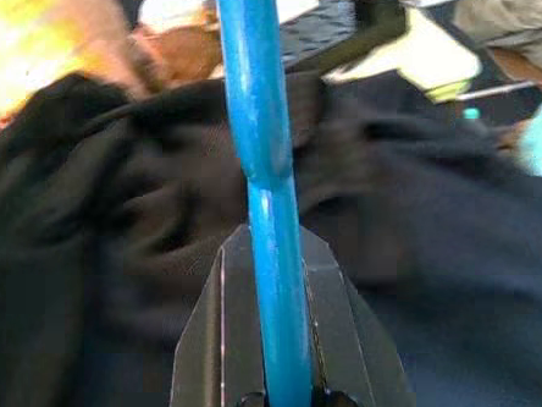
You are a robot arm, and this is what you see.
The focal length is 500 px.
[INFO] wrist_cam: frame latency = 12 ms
Estimate how far from the lens point [165, 47] is. No need to be exact. Answer in a sentence.
Answer:
Point [165, 47] is at a depth of 63 centimetres.
Okay, the blue bar at pixel [259, 128] versus point [123, 168]: which one's closer to the camera? Answer in a sentence.
Answer:
Between the blue bar at pixel [259, 128] and point [123, 168], the one more in the foreground is the blue bar at pixel [259, 128].
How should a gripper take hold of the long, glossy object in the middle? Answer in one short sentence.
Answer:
Close the jaws gently across its narrow width so that it doesn't slip or twist.
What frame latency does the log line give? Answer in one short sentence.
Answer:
The log line gives a frame latency of 12 ms.
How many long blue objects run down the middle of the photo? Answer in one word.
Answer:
One
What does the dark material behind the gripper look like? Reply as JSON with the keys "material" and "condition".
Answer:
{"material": "dark cloth", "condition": "rumpled"}
